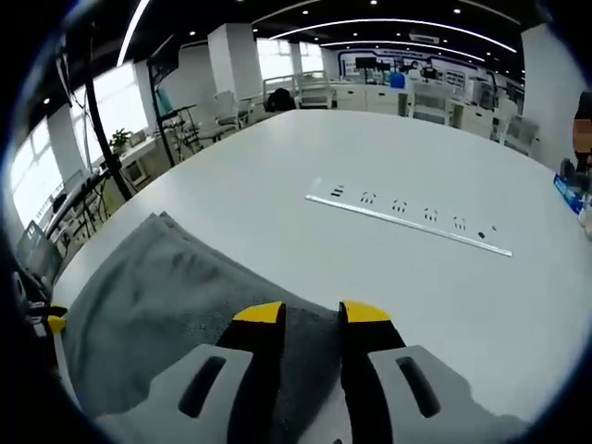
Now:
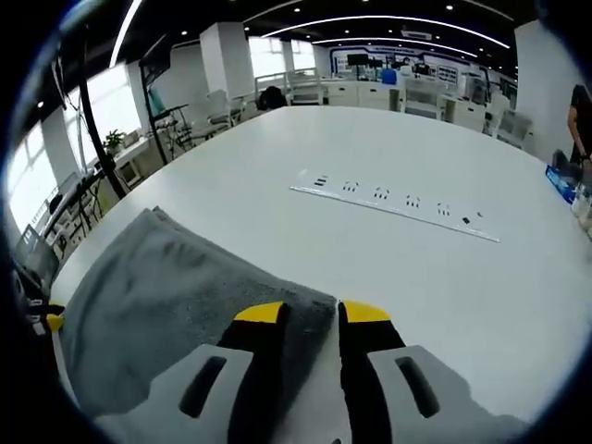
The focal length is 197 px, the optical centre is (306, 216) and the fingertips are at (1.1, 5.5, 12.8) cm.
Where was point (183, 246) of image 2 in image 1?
[194, 258]
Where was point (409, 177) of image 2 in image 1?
[419, 185]
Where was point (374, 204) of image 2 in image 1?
[386, 216]
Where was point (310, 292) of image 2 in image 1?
[319, 309]
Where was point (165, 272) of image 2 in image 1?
[174, 284]
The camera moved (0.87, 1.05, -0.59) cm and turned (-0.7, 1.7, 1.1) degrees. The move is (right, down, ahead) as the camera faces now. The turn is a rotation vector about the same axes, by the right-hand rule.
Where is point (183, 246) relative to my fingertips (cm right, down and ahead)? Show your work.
Same point in image 1: (194, 258)
Lens distortion: too large to triangulate
Depth ≈ 20.1 cm
Right of the camera ≈ -14.8 cm
Down from the camera ≈ 3.6 cm
From the fingertips = (right, down, depth) - fingertips = (-14.8, 3.6, 20.1) - (1.1, 5.5, 12.8) = (-15.9, -1.9, 7.3) cm
Is that point where the fingertips would close? no
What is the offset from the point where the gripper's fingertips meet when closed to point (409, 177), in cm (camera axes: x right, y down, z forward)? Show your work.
Same point in image 1: (419, 185)
Lens distortion: too large to triangulate
Depth ≈ 26.3 cm
Right of the camera ≈ 15.4 cm
Down from the camera ≈ -5.9 cm
From the fingertips = (right, down, depth) - fingertips = (15.4, -5.9, 26.3) - (1.1, 5.5, 12.8) = (14.3, -11.4, 13.5) cm
Is that point where the fingertips would close? no
